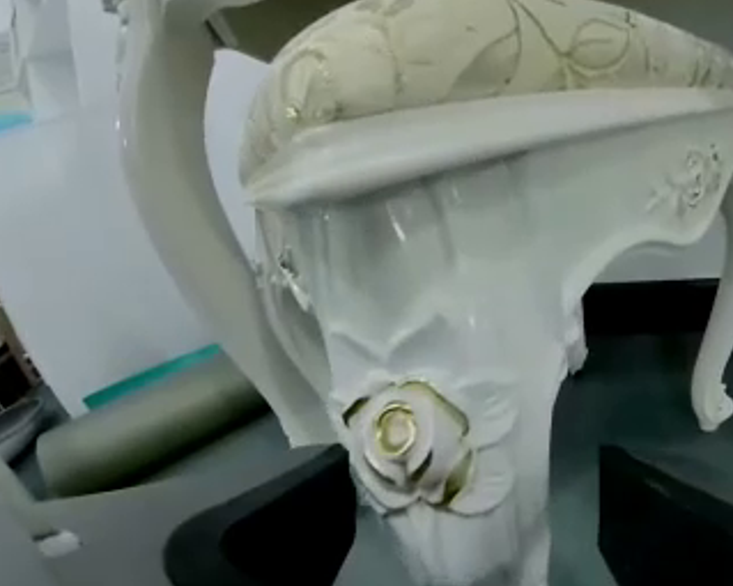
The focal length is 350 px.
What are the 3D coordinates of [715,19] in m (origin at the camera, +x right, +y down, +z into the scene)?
(0.396, -0.346, 0.208)

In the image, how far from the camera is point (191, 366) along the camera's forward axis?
29.37 inches

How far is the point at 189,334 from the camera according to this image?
1.00 metres

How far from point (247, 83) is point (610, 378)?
918 millimetres

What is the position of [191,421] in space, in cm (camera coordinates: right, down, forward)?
(-33.7, 23.8, 65.0)

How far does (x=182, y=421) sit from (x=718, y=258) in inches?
38.14

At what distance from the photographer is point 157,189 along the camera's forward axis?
0.27m

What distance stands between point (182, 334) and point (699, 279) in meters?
1.20

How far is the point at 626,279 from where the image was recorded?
0.46 meters

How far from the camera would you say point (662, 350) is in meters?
0.41

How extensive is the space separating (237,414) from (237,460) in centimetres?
10.1

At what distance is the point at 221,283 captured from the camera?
314 millimetres

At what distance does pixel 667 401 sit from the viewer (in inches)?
13.54

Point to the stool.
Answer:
(502, 83)

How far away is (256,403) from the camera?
2.244 feet
